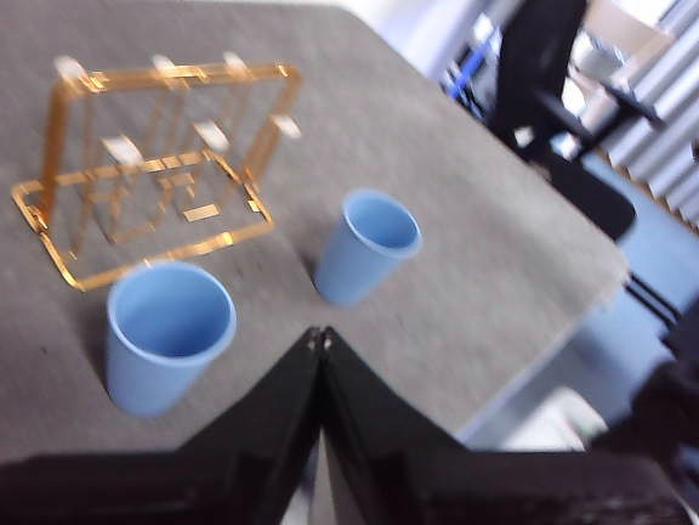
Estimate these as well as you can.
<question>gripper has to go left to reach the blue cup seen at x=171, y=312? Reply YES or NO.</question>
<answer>YES</answer>
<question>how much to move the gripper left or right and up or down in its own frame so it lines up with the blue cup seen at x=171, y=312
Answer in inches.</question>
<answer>4.5 inches left, 5.3 inches down</answer>
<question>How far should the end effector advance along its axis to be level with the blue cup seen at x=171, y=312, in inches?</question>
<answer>Around 10.4 inches</answer>
